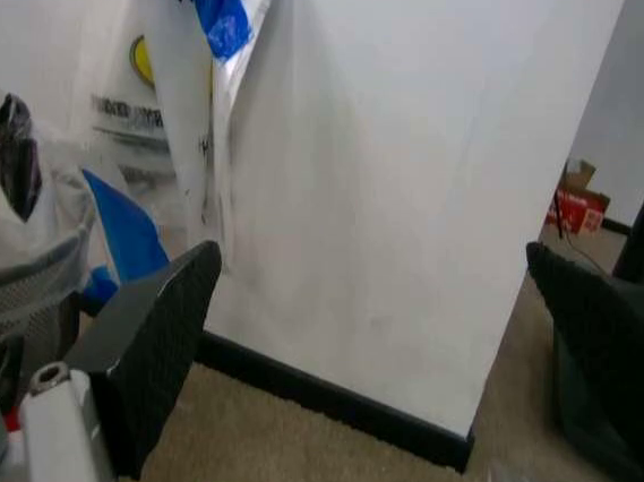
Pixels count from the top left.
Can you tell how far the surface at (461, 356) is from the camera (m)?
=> 0.538 m
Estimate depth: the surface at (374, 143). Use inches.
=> 19.2 in
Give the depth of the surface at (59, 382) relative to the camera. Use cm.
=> 7.0 cm
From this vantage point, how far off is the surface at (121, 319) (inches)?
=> 3.3 in
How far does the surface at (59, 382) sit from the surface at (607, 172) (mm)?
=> 2742 mm
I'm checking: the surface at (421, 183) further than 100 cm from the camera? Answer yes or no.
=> No
